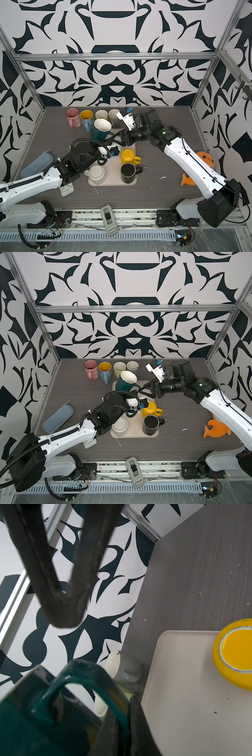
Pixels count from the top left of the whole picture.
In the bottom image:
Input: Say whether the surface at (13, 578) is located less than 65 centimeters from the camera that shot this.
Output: yes
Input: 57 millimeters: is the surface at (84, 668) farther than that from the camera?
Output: yes
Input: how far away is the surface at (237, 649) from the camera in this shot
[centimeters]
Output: 17.0 centimeters
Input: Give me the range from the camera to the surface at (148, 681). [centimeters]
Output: 39.5 centimeters
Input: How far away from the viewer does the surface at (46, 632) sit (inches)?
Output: 20.0 inches
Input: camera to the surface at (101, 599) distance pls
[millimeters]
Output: 605 millimeters
